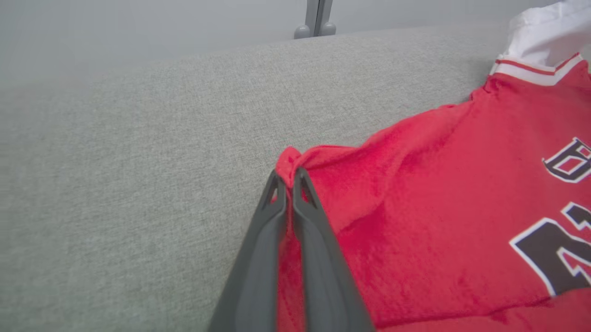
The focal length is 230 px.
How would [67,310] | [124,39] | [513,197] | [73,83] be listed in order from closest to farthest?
[67,310] → [513,197] → [73,83] → [124,39]

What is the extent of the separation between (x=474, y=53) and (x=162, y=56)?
557 mm

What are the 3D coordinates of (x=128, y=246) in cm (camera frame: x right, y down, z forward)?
(-9.1, 4.7, 12.1)

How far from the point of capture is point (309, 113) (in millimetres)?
184

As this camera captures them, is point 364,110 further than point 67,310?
Yes

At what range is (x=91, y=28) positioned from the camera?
400 millimetres

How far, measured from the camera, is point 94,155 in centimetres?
15.5

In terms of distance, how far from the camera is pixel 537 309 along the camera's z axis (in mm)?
104

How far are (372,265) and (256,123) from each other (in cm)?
12.4

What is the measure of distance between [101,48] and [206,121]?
1.479ft

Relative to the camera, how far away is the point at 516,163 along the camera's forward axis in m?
0.154

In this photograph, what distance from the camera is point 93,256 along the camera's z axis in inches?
4.62

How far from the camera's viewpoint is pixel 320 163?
0.140m

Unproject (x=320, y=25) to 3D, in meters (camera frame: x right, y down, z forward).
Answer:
(0.063, -0.334, 0.549)

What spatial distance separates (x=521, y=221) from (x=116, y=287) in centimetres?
23.1

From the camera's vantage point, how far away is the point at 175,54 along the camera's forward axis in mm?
483

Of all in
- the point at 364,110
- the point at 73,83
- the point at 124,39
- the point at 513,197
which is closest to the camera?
the point at 513,197

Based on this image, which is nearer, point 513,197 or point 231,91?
point 513,197

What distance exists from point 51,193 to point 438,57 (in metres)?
0.366

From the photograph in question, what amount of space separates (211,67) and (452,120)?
223 mm

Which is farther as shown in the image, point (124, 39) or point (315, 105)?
point (124, 39)

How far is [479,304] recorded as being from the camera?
10.7 cm

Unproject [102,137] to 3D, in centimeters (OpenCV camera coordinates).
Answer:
(-14.5, -1.8, 16.6)
